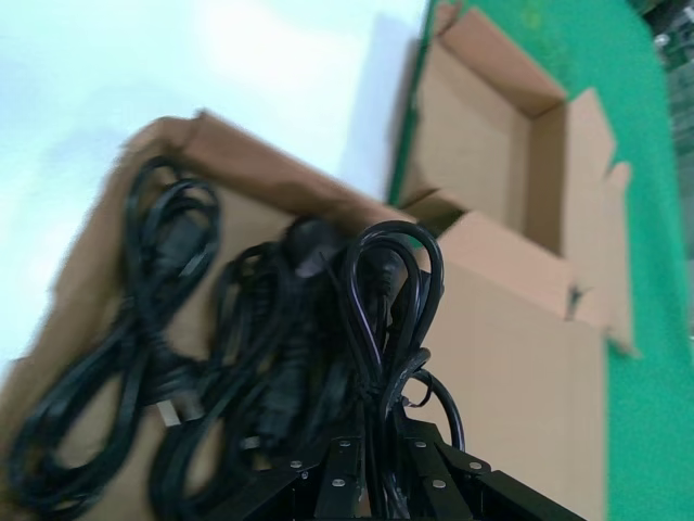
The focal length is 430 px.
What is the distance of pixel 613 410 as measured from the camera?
0.50 meters

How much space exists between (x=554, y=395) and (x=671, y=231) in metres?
0.53

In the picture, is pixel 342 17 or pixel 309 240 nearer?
pixel 309 240

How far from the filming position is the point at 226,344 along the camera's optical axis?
0.28 metres

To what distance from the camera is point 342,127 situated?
0.39 m

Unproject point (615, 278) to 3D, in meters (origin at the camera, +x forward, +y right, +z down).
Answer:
(0.565, 0.357, 0.021)

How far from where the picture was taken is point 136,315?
242 millimetres

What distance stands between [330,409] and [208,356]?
0.09m

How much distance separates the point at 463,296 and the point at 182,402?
22.4 cm

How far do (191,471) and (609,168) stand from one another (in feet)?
2.27

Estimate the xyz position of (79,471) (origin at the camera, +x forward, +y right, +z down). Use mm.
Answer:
(218, -140, 108)

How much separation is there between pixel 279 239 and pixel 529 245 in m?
0.22

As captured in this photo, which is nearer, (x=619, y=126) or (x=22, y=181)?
(x=22, y=181)

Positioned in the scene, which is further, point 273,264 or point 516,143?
point 516,143

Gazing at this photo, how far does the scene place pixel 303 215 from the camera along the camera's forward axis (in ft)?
1.10

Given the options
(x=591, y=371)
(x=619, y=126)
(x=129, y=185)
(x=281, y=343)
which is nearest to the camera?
(x=129, y=185)

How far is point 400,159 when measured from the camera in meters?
0.41

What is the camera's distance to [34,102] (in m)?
0.27

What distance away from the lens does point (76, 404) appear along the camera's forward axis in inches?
8.75

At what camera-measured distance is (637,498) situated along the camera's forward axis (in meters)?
0.48

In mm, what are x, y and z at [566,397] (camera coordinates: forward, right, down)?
(379, 195, 121)

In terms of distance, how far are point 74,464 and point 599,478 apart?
0.41 meters

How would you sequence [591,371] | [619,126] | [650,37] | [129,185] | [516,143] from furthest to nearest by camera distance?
[650,37]
[619,126]
[516,143]
[591,371]
[129,185]
